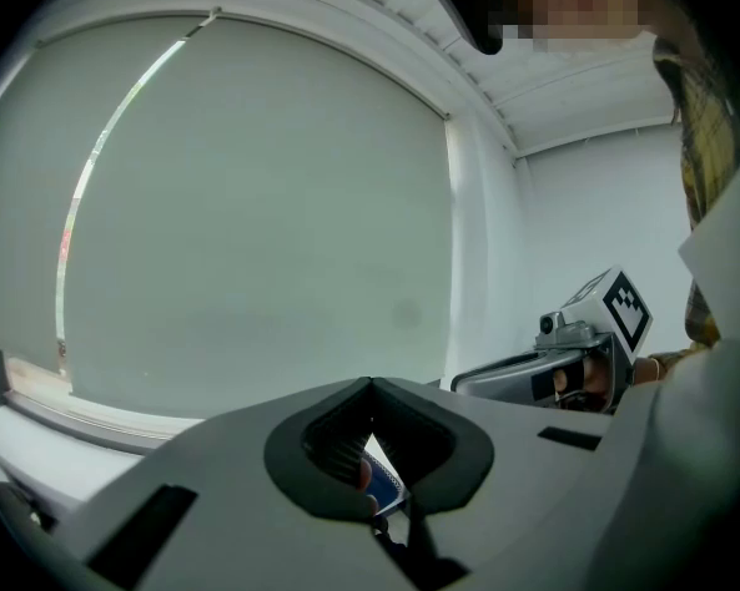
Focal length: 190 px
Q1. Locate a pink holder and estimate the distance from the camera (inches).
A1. This image doesn't seem to have a pink holder in it.

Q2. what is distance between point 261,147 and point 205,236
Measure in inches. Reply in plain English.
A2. Measured point to point, point 261,147 and point 205,236 are 13.7 inches apart.

